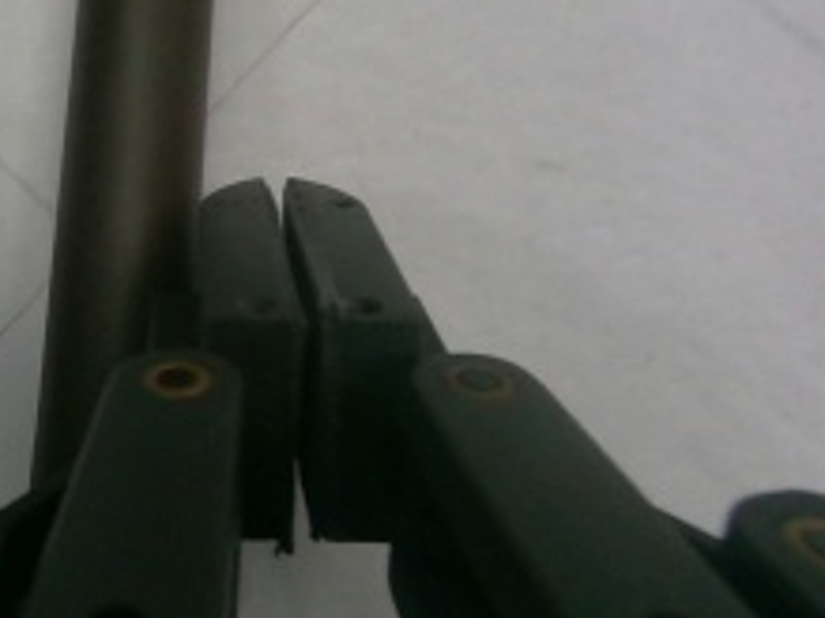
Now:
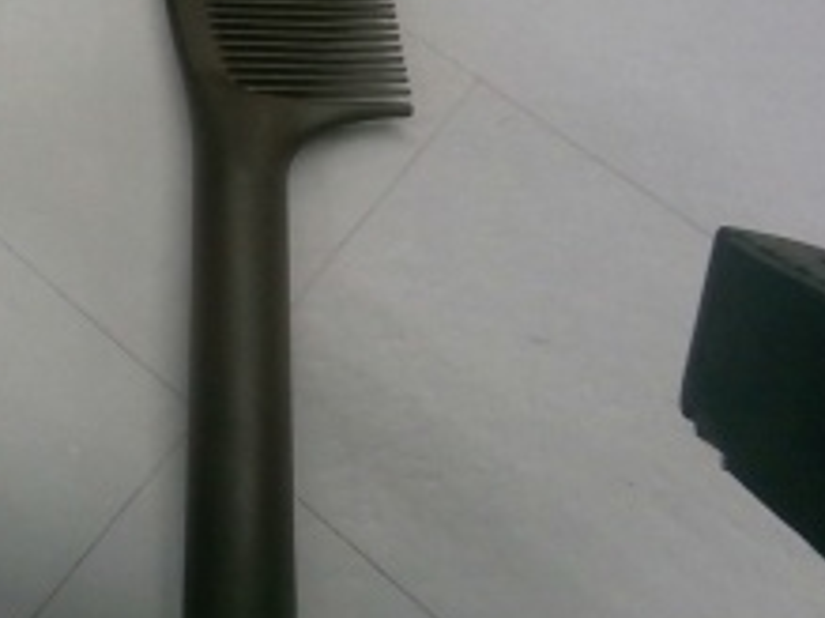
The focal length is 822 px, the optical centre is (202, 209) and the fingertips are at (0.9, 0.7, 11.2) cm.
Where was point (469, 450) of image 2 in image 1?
[439, 303]
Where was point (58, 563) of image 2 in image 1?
out of view
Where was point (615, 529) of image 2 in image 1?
[625, 414]
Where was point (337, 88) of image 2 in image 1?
out of view
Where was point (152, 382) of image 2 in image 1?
[23, 197]
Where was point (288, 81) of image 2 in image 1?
out of view
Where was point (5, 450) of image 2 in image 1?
out of view
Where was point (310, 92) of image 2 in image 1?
out of view
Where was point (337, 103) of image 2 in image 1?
out of view
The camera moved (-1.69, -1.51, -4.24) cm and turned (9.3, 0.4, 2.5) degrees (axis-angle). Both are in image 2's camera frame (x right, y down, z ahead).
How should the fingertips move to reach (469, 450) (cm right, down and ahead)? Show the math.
Match in image 1: (439, 303)
Lens distortion: small
With the camera's turn undone = (439, 303) rotated by (-9.3, -0.4, -2.5) degrees = (447, 431)
Parallax in x = 447 − 469 = -22 px
Pixels from centre = 447 − 202 = 245 px
Depth = (focal length × move right − pixels from centre × move ahead) ÷ parallax = (822 × (-1.69) − 245 × (-4.24)) ÷ (-22) = (-1389.18 − (-1038.8)) ÷ (-22) = -350.38 ÷ (-22) = 15.9 cm
Right of the camera = (x − centre x) × depth ÷ focal length = (469 − 202) × 15.9 ÷ 822 = 5.2 cm
Down from the camera = (y − centre y) × depth ÷ focal length = (450 − 209) × 15.9 ÷ 822 = 4.7 cm
Offset = (right, down, depth) − fingertips = (5.2, 4.7, 15.9) − (0.9, 0.7, 11.2) = (4.3, 4.0, 4.7) cm
Between the fingers? no
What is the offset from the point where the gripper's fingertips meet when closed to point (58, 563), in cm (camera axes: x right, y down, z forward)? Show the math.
Match in image 1: out of view, so can't triangulate
Estimated depth ≈ 15.3 cm
Right of the camera = (x − centre x) × depth ÷ focal length = (58 − 202) × 15.3 ÷ 822 = -2.7 cm
Down from the camera = (y − centre y) × depth ÷ focal length = (563 − 209) × 15.3 ÷ 822 = 6.6 cm
Offset = (right, down, depth) − fingertips = (-2.7, 6.6, 15.3) − (0.9, 0.7, 11.2) = (-3.6, 5.9, 4.1) cm
Between the fingers? no
